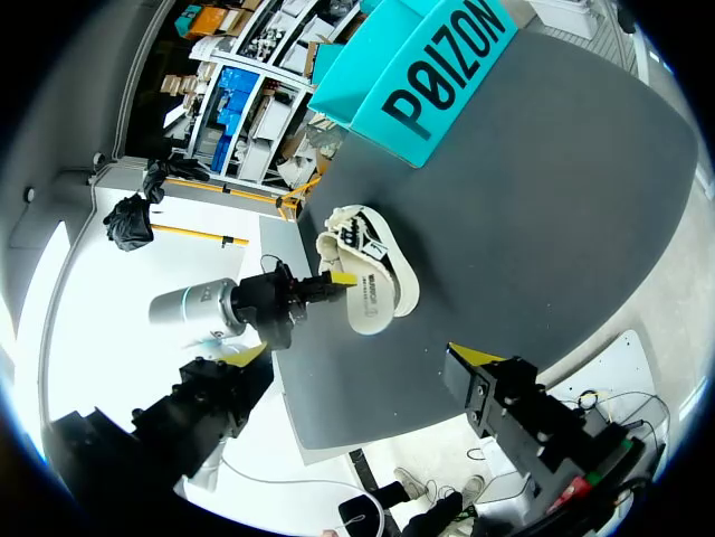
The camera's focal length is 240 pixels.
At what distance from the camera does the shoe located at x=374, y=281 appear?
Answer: The camera is 13.2 inches from the shoe located at x=374, y=281.
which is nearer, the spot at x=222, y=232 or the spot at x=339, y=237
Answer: Pretty sure it's the spot at x=339, y=237.
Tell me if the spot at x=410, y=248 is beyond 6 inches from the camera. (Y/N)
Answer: Y
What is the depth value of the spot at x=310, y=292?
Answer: Maybe 13.6 inches.
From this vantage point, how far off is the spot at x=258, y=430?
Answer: About 46.0 inches from the camera.
